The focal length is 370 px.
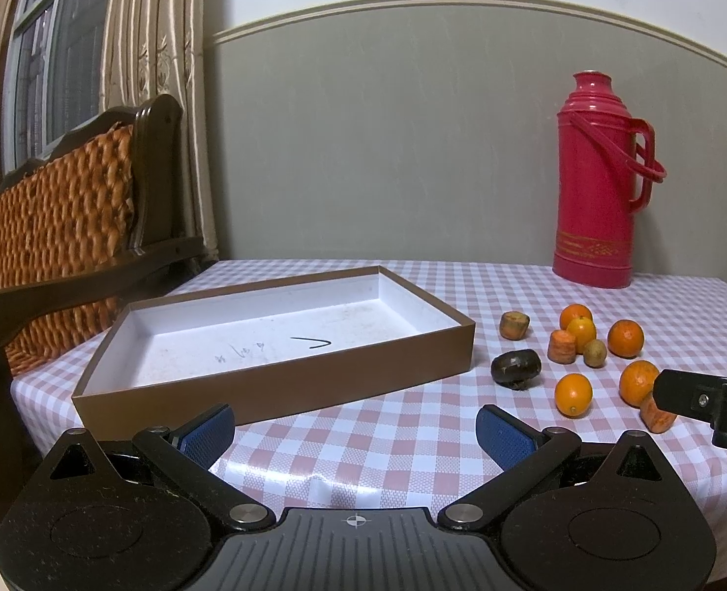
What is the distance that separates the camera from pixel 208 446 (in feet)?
0.36

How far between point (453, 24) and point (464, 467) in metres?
0.74

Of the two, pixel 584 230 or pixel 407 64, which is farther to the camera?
pixel 407 64

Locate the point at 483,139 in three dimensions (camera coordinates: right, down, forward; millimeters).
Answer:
(226, -295, 625)

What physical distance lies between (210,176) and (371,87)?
41.0 cm

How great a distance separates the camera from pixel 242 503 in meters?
0.06

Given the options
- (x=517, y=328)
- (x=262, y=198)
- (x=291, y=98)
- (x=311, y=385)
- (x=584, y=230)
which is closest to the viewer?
(x=311, y=385)

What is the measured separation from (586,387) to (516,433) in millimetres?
173

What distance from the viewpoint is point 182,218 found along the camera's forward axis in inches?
29.02

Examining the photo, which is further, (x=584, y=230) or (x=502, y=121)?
(x=502, y=121)

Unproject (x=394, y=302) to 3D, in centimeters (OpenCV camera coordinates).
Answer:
(3.8, 0.8, 44.5)

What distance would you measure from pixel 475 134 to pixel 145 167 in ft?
2.12

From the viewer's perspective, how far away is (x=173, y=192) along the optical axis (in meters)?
0.70

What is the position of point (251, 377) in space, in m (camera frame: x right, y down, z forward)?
(-0.076, 0.056, 0.239)

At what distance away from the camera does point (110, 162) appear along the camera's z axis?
0.61m

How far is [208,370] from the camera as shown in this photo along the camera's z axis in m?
0.32

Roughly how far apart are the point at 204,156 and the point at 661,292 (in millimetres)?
940

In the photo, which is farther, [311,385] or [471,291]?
[471,291]

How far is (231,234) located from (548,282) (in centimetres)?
66.4

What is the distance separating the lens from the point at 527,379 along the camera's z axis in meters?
0.29

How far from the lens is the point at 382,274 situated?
467 mm

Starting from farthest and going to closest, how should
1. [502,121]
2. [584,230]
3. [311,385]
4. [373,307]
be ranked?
[502,121], [584,230], [373,307], [311,385]

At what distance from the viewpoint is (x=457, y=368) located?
30.3 centimetres
